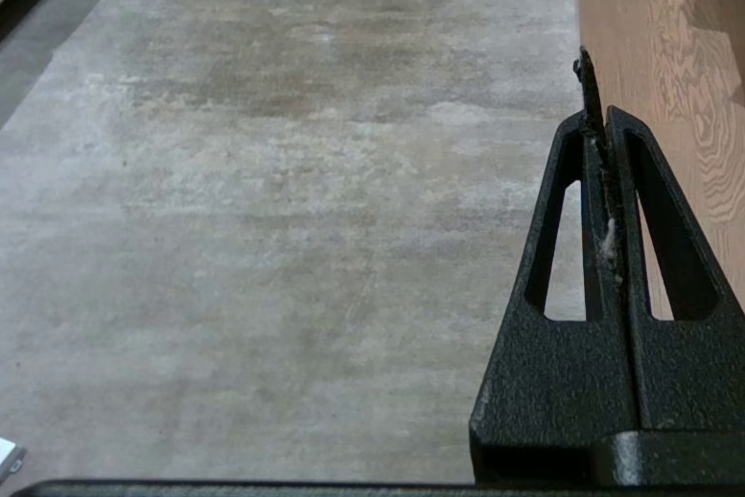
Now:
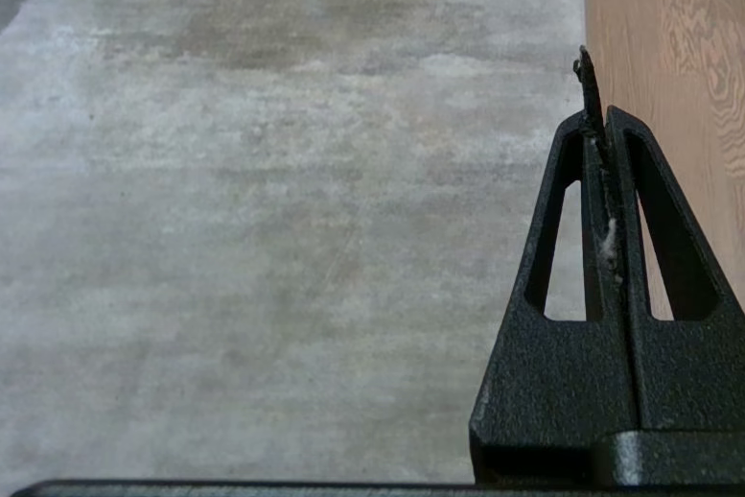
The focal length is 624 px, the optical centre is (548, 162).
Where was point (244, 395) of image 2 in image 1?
[275, 429]
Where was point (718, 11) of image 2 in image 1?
[705, 57]
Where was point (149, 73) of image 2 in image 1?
[176, 120]
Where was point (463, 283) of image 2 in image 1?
[470, 324]
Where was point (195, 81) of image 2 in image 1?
[218, 128]
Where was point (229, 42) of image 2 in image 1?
[249, 90]
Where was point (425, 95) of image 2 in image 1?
[432, 142]
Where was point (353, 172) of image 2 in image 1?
[367, 217]
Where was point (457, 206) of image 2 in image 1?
[464, 251]
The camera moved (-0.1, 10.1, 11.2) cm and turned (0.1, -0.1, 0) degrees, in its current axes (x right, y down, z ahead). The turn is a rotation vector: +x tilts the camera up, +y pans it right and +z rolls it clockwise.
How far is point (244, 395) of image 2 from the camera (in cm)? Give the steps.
Match in image 1: (275, 429)
Lens distortion: small
With the camera's turn undone = (275, 429) rotated by (-0.1, 0.1, 0) degrees = (276, 430)
Parallax in y = 430 - 395 = 35 px
Pixels from centre = 430 - 162 = 268 px
Depth = (focal length * move down - pixels from centre * move ahead) / parallax = (624 * 10.1 - 268 * 11.2) / 35 = (6302.4 - 3001.6) / 35 = 3300.8 / 35 = 94.3 cm
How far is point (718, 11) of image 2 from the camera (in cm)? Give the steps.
Match in image 1: (705, 57)
Lens distortion: small
With the camera's turn undone = (705, 57) rotated by (-0.1, 0.1, 0) degrees = (706, 58)
Parallax in y = 58 - 11 = 47 px
Pixels from centre = 58 - 162 = -104 px
Depth = (focal length * move down - pixels from centre * move ahead) / parallax = (624 * 10.1 - (-104) * 11.2) / 47 = (6302.4 - (-1164.8)) / 47 = 7467.2 / 47 = 158.9 cm
